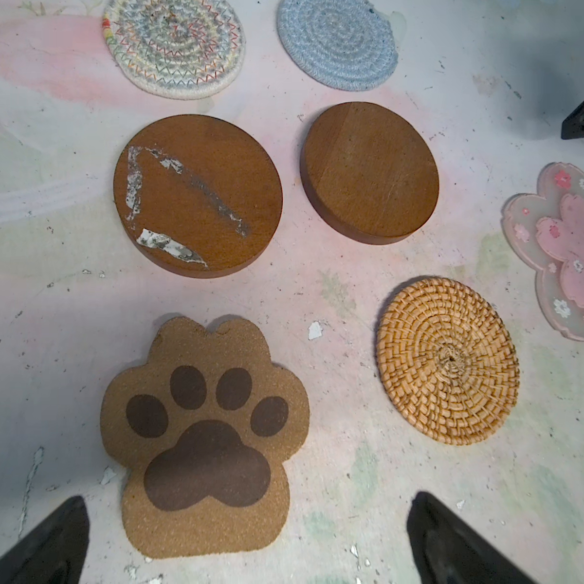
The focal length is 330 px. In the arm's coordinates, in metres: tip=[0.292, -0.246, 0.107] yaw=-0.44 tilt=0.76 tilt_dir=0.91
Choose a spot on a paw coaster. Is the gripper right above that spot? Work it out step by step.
Paw coaster: at (204, 439)
Spot straight below the gripper: (210, 462)
Error right in the picture ~ -0.004 m
Error up in the picture ~ 0.011 m
Picture right, in the arm's axes = (cos(yaw), sin(yaw)) = (cos(-0.44), sin(-0.44)) = (0.905, -0.426)
Picture up, in the arm's axes = (-sin(yaw), cos(yaw)) = (0.426, 0.905)
Move = error right * picture right + error up * picture up = -0.004 * (0.905, -0.426) + 0.011 * (0.426, 0.905) = (0.001, 0.012) m
Target = tip + move = (0.292, -0.246) + (0.001, 0.012) = (0.293, -0.234) m
Distance to move = sqrt(0.001**2 + 0.012**2) = 0.012 m
Lined up (within 0.02 m)? 0.012 < 0.02, so yes
